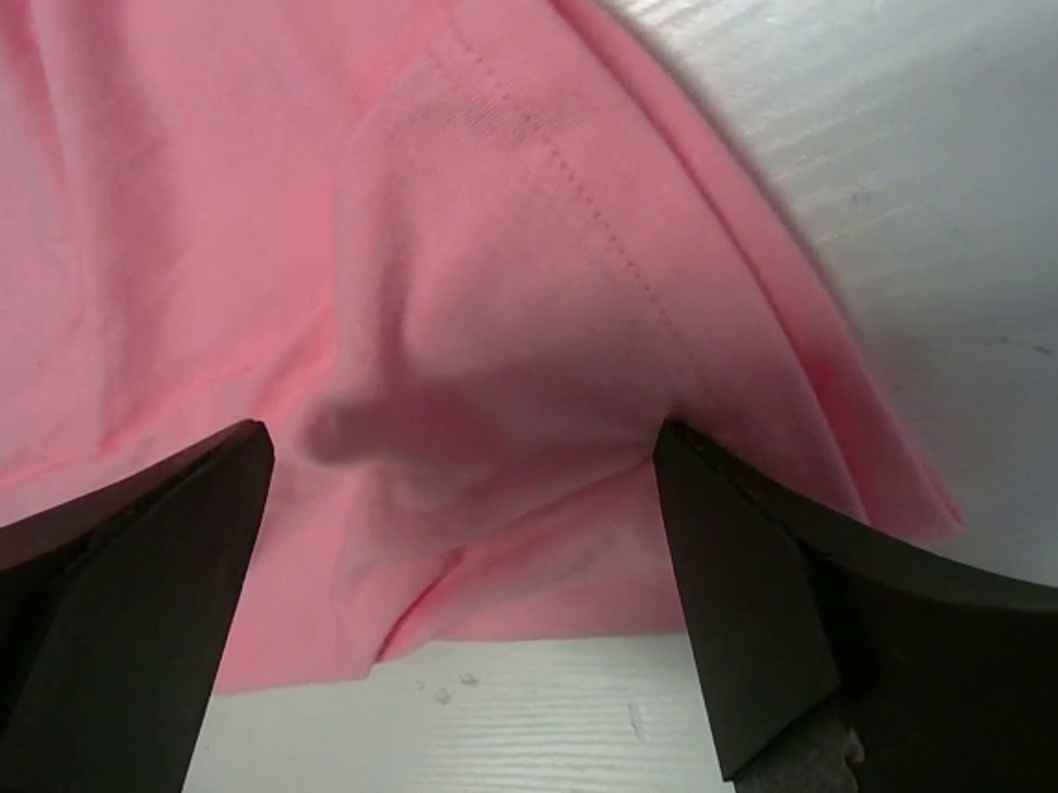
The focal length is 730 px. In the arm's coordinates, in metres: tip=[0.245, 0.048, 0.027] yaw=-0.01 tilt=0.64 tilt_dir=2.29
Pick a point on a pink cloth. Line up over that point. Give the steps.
Pink cloth: at (335, 174)
Where the gripper would land: (484, 421)
Offset right in the picture ≈ -0.039 m
Offset up in the picture ≈ 0.049 m
Picture right, in the arm's axes = (cos(yaw), sin(yaw)) = (cos(-0.01), sin(-0.01)) = (1.000, -0.010)
Picture up, in the arm's axes = (-sin(yaw), cos(yaw)) = (0.010, 1.000)
Move = offset right · picture right + offset up · picture up = -0.039 · (1.000, -0.010) + 0.049 · (0.010, 1.000) = (-0.039, 0.049) m
Goal = tip + move = (0.245, 0.048) + (-0.039, 0.049) = (0.206, 0.097) m
Length of the move = √((-0.039)² + 0.049²) = 0.063 m
Lined up to begin with (within 0.02 m)? 0.063 ≥ 0.02, so no
